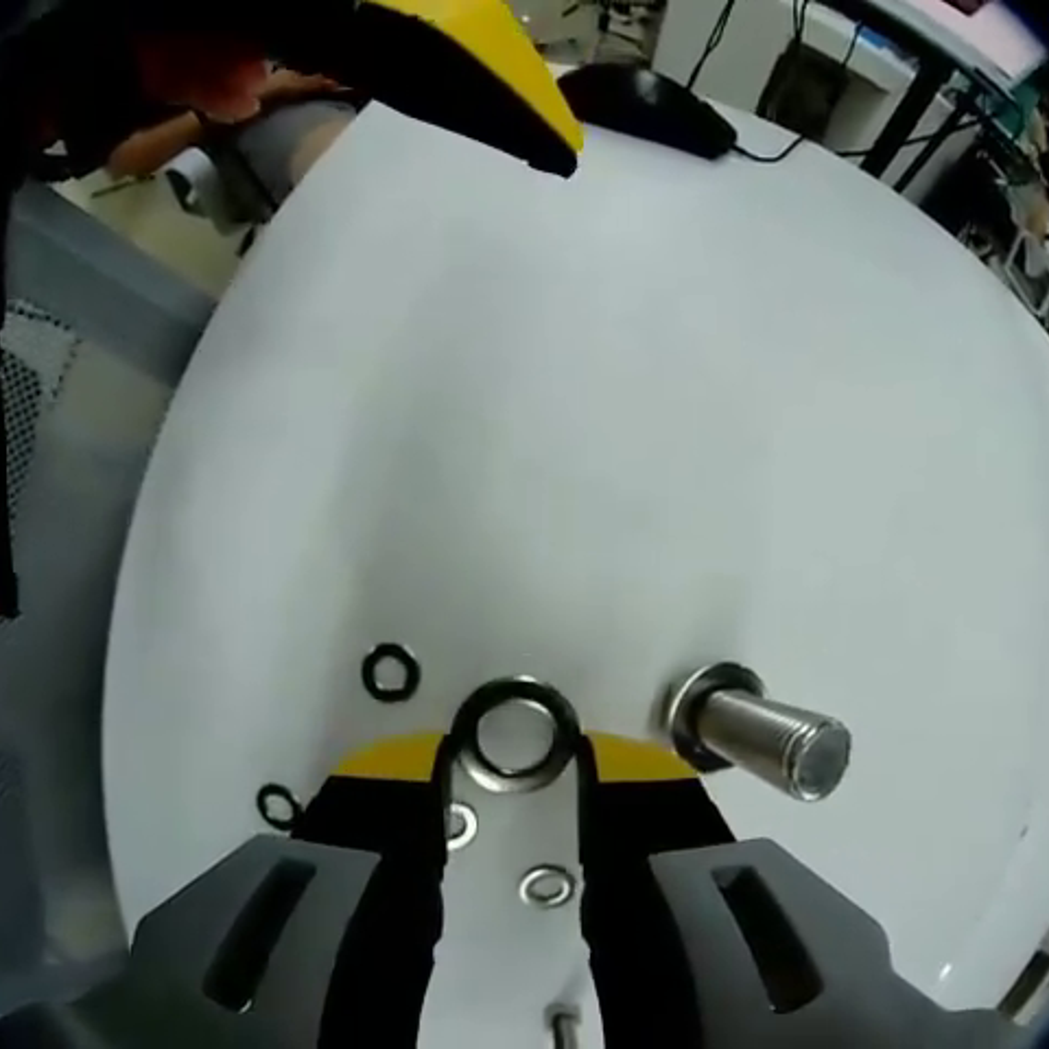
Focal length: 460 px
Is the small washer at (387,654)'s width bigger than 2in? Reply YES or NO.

NO

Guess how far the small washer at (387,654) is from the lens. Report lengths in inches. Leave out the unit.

5.4

